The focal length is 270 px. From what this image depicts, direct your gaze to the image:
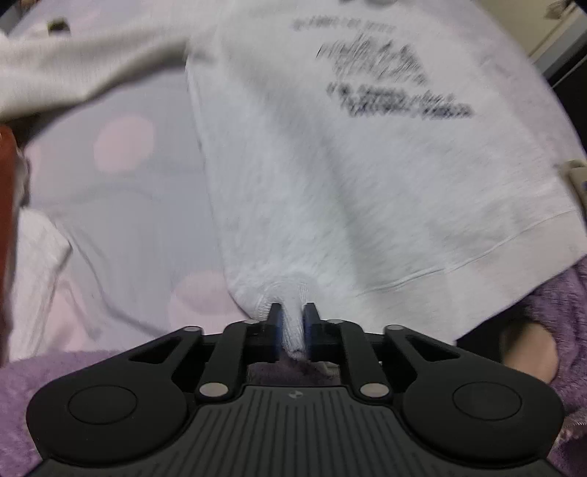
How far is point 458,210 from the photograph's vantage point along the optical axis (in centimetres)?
25.2

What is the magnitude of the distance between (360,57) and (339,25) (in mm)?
91

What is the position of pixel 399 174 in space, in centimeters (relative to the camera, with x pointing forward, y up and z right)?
(25.2, 7.2, 10.3)

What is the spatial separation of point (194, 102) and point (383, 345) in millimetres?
273

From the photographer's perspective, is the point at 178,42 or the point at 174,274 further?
the point at 178,42

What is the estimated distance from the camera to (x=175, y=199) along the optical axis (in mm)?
214

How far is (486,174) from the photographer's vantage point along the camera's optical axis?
27.9cm

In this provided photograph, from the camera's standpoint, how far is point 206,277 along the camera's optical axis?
0.204 metres

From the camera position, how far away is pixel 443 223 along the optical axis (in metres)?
0.244

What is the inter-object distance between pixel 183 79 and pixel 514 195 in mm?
438

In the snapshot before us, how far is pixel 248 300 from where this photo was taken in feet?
0.641

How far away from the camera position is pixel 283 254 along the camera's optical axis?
215 mm

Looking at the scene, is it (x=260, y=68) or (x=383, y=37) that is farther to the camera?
(x=383, y=37)

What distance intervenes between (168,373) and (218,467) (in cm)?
3.5

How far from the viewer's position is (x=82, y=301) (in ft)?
0.582

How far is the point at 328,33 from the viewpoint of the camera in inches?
12.03

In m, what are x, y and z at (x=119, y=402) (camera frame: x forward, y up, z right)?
(0.048, -0.038, -0.043)

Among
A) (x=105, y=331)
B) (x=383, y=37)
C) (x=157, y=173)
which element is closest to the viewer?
(x=105, y=331)

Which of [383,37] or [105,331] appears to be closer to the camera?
[105,331]

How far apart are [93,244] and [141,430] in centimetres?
21.1

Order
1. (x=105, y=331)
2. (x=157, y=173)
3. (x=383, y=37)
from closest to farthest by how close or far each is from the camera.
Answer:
(x=105, y=331), (x=157, y=173), (x=383, y=37)

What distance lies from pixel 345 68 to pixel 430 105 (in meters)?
0.122

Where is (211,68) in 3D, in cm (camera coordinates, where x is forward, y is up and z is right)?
(25.3, 20.3, -9.7)
